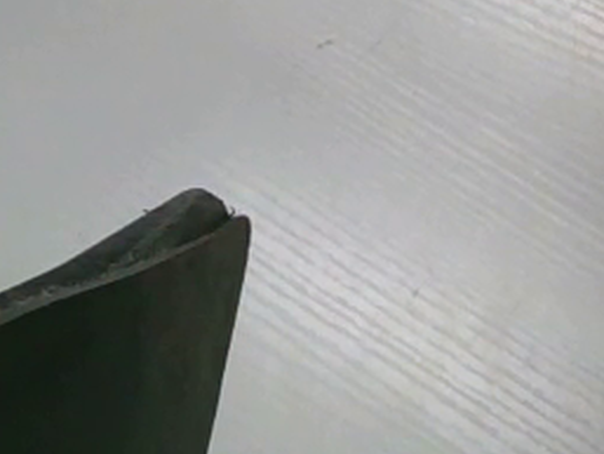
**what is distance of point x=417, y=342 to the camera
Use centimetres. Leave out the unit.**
34.5

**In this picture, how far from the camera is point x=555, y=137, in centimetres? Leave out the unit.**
32.4

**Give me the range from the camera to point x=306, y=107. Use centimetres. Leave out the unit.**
35.5

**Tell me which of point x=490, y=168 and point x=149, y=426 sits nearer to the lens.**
point x=149, y=426

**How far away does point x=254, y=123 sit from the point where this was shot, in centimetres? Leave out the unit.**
36.3

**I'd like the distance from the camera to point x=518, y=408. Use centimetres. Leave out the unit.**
33.4

